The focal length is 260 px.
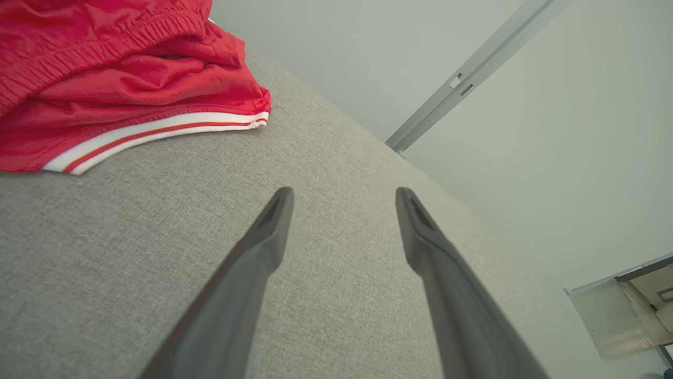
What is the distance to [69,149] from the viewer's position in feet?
0.449

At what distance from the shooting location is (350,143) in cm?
33.6

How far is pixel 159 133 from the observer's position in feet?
0.581

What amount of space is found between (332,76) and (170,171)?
0.539 m

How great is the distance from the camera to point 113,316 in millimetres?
120

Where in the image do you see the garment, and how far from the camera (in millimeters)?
[116,79], 141 millimeters

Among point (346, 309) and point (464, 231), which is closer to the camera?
point (346, 309)

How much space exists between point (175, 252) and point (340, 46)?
0.573 meters

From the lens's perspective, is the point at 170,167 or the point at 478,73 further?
the point at 478,73

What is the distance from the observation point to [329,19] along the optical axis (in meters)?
0.551

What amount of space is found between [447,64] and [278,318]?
0.614m

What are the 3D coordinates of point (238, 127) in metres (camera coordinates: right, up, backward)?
(-0.084, 0.050, -0.223)

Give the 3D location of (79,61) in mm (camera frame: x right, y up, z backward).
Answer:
(-144, 70, -136)

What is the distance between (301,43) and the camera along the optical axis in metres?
0.594

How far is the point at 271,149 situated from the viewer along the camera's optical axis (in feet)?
0.793

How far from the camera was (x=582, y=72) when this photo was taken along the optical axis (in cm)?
53.2

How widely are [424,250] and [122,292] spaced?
0.147 metres

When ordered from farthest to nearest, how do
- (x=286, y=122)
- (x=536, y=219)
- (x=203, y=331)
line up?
(x=536, y=219), (x=286, y=122), (x=203, y=331)
